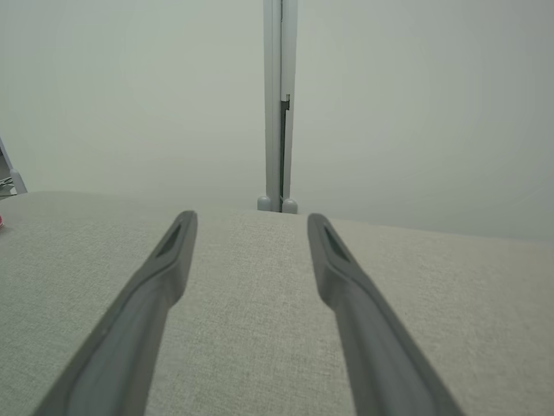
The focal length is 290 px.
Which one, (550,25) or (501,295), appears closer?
(501,295)

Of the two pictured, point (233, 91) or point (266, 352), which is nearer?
point (266, 352)

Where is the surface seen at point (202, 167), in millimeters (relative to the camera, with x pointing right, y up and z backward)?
(-206, 111, -747)

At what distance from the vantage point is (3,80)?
2.463 feet

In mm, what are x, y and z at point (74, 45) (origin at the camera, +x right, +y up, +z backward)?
(-521, 419, -655)

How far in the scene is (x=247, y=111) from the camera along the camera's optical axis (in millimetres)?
649

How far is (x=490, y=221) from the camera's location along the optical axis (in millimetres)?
641

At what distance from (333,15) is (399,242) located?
0.438m

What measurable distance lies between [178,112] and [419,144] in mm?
565

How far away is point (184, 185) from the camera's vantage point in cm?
78.9

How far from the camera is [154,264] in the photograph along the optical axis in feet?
0.251

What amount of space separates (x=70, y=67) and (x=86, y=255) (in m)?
0.653

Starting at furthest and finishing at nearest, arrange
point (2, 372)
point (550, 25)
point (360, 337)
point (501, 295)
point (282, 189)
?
point (282, 189), point (550, 25), point (501, 295), point (2, 372), point (360, 337)

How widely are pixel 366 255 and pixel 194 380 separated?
229 mm

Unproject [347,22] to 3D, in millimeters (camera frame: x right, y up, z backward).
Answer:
(131, 349, -526)

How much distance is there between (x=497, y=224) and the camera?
63.9 centimetres

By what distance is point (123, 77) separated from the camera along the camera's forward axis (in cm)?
67.1

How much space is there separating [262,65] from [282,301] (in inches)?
20.26

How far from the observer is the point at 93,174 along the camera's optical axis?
849 millimetres

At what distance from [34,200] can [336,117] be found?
632 millimetres

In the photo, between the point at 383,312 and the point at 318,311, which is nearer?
the point at 383,312

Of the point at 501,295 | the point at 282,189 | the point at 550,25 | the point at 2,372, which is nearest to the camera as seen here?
the point at 2,372

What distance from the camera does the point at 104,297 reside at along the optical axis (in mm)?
264
